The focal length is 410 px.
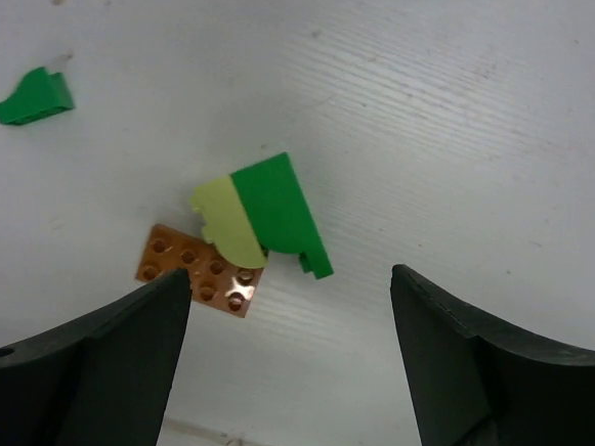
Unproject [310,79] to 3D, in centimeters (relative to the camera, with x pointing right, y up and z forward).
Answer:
(0.7, 7.5, 21.1)

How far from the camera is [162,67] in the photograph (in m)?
0.21

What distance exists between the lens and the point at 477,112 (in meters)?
0.22

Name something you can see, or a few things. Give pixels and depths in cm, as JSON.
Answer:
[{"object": "green brick", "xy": [283, 215], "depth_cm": 19.2}, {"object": "yellow-green brick", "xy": [225, 225], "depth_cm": 19.3}]

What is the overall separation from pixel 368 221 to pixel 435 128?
0.06 m

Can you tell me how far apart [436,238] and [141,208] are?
0.541ft

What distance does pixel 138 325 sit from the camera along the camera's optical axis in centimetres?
10.4

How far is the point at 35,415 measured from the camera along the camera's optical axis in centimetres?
6.5

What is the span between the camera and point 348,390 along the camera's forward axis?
0.802 ft

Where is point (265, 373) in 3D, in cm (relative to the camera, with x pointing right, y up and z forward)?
(-1.9, -9.0, 24.1)

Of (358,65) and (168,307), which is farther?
(358,65)

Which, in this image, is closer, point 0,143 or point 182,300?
point 182,300

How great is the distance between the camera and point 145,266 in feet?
0.71

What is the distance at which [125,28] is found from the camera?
20.5 centimetres

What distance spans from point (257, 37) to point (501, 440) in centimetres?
20.0

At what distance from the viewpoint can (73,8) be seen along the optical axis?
203mm

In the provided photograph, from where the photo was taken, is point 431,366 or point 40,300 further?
point 40,300

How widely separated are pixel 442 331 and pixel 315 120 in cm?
14.8
